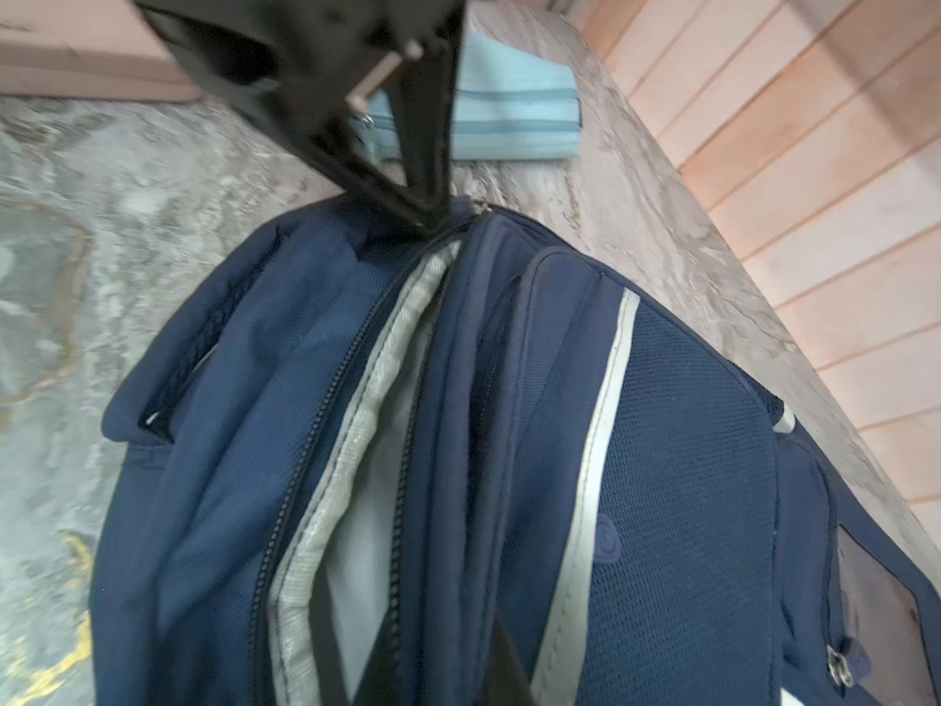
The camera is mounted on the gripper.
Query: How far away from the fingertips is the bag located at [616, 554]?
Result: 7.0 cm
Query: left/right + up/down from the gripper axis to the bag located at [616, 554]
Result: right 5.9 cm, down 2.5 cm
